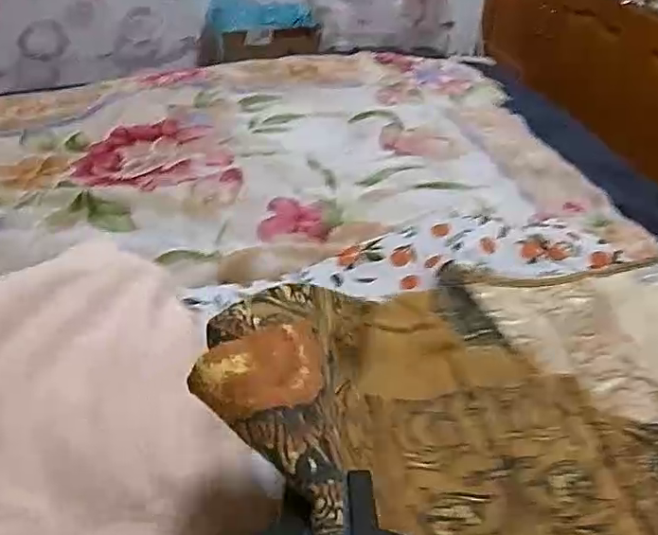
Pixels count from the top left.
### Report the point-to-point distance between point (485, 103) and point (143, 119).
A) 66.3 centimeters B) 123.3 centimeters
A) 66.3 centimeters

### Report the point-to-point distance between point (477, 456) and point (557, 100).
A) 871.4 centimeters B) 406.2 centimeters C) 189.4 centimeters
C) 189.4 centimeters

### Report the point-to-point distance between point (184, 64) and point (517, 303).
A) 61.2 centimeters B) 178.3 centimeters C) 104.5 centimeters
B) 178.3 centimeters

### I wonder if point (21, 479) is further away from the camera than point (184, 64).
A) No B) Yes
A) No

